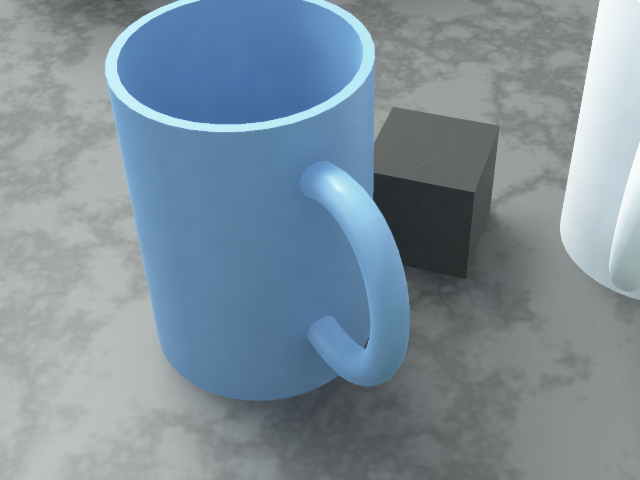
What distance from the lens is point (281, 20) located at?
0.285 m

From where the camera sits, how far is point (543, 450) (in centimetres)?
28.1

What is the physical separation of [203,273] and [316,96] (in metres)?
0.068

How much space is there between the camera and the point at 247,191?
0.799 feet

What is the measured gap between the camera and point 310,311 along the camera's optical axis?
278 millimetres

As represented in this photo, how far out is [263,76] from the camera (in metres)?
0.300

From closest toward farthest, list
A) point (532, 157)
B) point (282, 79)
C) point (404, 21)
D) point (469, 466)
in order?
1. point (469, 466)
2. point (282, 79)
3. point (532, 157)
4. point (404, 21)

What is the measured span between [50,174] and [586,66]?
0.232 metres

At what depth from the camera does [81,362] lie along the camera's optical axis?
1.020ft

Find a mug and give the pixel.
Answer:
[257, 193]

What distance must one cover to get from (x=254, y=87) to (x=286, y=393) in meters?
0.094

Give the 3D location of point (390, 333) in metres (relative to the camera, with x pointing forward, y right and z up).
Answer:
(0.240, 0.017, -0.023)

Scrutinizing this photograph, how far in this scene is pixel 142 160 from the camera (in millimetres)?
250

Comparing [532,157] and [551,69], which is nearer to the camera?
[532,157]

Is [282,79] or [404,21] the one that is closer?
[282,79]

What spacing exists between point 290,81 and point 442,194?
0.199 ft

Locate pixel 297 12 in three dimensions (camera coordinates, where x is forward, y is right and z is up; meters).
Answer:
(0.282, -0.006, 0.065)

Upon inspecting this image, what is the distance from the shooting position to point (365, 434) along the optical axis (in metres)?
0.287
